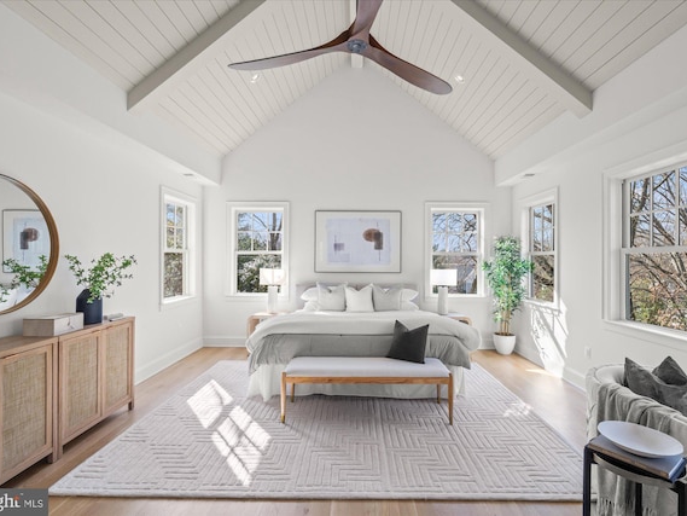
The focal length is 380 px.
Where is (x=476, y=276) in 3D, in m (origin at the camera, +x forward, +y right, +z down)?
(5.85, 2.07, 0.28)

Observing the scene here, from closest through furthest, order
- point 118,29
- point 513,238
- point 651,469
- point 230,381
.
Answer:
point 651,469, point 118,29, point 230,381, point 513,238

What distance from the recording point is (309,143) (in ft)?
19.0

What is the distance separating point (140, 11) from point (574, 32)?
10.9 ft

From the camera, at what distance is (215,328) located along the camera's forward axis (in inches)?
229

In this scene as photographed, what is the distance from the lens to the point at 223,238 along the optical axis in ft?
19.2

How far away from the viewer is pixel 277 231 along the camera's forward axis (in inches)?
232

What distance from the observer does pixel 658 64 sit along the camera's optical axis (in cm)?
259

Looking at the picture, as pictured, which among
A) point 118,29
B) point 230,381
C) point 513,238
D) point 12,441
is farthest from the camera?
point 513,238

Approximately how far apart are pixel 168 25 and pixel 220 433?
3.26 meters

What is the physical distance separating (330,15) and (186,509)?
189 inches

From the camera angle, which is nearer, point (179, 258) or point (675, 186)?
point (675, 186)

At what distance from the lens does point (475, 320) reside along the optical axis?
18.8ft

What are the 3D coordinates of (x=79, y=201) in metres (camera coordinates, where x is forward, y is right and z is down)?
(3.34, -2.29, -0.49)

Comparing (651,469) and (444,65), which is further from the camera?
(444,65)

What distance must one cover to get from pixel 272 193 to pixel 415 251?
93.2 inches

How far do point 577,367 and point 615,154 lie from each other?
2.22 meters

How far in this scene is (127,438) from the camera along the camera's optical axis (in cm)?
282

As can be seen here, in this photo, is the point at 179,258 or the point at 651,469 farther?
the point at 179,258

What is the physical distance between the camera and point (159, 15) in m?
2.98

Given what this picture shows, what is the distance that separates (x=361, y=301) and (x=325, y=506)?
3.24 m

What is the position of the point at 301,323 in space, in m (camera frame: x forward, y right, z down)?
(3.54, -0.39, 0.61)

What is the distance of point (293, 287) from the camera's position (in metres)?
5.79
